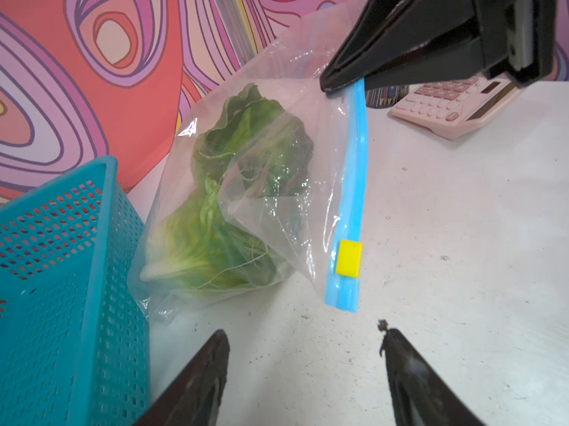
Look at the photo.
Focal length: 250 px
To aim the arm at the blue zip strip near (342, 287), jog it 1.5 cm to the right and 1.3 cm up.
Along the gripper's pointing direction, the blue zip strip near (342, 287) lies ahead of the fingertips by 1.4 cm.
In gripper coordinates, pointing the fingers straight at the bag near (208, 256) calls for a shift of 8.1 cm to the left and 4.3 cm down.
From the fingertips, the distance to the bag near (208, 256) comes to 14.0 cm.
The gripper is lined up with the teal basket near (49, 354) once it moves 30.7 cm to the left and 19.8 cm down.
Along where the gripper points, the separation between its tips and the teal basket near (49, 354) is 12.9 cm.
